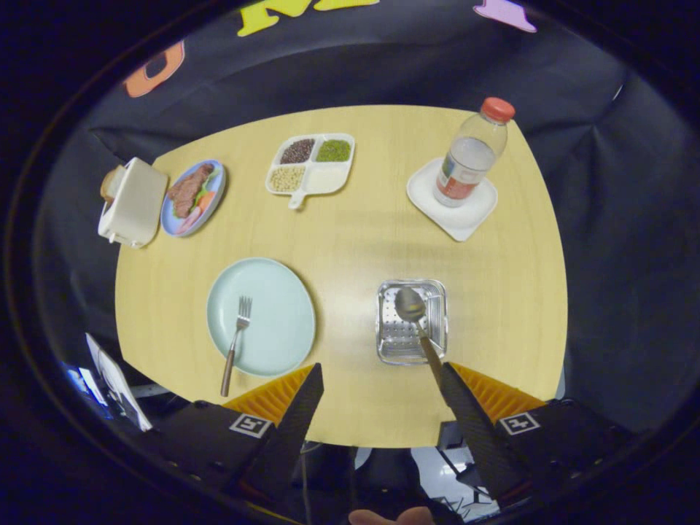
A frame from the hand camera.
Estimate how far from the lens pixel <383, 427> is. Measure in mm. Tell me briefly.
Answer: Roughly 276 mm from the viewpoint.
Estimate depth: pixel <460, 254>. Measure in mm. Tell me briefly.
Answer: The depth is 319 mm.
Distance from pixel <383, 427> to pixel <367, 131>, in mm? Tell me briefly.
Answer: Roughly 621 mm in a straight line.
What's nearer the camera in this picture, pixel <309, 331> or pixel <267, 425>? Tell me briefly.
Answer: Pixel <267, 425> is the nearer one.
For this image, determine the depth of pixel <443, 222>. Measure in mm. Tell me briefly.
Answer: It's 331 mm away.
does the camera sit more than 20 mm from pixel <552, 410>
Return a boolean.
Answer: true
